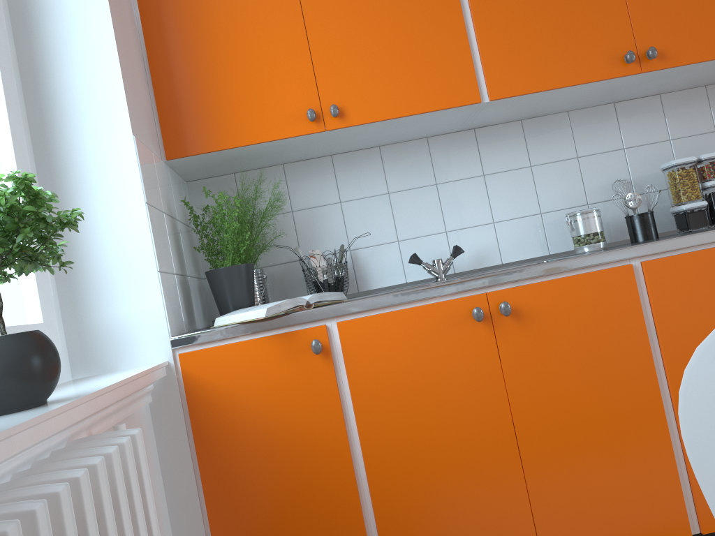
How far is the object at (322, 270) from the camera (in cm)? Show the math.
Endpoints: (319, 250), (326, 289)
Real size ~ 14.7 cm
Apparent size = sqrt((326 - 319)**2 + (289 - 250)**2) = 40 px
Focal length ~ 620 px
Depth = focal length * real size / apparent size = 620 * 14.7 / 40 = 227.8 cm
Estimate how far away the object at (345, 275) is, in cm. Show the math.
Endpoints: (345, 253), (341, 291)
Real size ~ 13.8 cm
Apparent size = sqrt((345 - 341)**2 + (291 - 253)**2) = 38 px
Depth = focal length * real size / apparent size = 620 * 13.8 / 38 = 225.2 cm
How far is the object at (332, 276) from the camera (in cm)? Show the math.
Endpoints: (330, 257), (332, 291)
Real size ~ 12.4 cm
Apparent size = sqrt((332 - 330)**2 + (291 - 257)**2) = 34 px
Depth = focal length * real size / apparent size = 620 * 12.4 / 34 = 226.1 cm
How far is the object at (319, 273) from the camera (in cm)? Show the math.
Endpoints: (310, 250), (329, 290)
Real size ~ 16.2 cm
Apparent size = sqrt((329 - 310)**2 + (290 - 250)**2) = 44 px
Depth = focal length * real size / apparent size = 620 * 16.2 / 44 = 228.3 cm
